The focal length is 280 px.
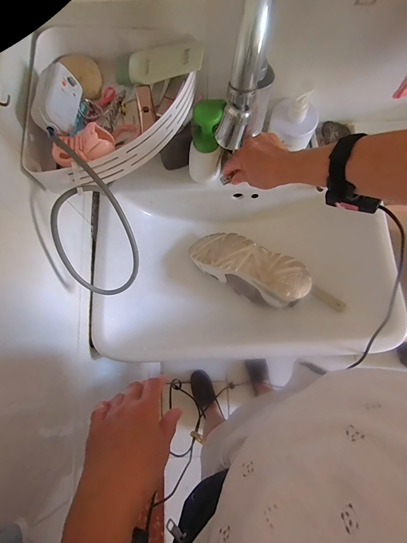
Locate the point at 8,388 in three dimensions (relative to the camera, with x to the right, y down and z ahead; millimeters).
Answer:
(-245, 147, 351)

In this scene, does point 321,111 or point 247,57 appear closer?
point 247,57

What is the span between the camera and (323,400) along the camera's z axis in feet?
1.018

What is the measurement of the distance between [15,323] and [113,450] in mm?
191

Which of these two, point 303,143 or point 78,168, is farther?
point 303,143

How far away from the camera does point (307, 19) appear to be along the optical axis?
0.428 metres

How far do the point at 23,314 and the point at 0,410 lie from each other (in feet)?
0.403

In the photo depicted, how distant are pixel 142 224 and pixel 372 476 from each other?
1.811ft

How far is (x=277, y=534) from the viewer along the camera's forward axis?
219mm

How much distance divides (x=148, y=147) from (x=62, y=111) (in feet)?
0.356

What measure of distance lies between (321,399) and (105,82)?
524 mm

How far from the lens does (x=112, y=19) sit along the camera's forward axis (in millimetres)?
372

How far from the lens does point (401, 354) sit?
128.8 centimetres

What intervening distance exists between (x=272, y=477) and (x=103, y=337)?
1.193 ft

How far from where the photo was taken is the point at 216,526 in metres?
0.274

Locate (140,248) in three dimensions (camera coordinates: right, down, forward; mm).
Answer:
(-139, -50, 618)

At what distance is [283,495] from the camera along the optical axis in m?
0.247

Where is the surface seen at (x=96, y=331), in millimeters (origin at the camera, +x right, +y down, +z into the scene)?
(-198, 112, 519)

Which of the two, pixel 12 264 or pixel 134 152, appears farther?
pixel 134 152

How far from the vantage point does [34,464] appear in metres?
0.392

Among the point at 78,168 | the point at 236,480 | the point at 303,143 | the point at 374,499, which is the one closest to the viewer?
the point at 374,499

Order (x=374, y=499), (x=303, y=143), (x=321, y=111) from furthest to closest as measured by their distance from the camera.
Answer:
(x=321, y=111) > (x=303, y=143) > (x=374, y=499)

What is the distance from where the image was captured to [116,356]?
52.7cm
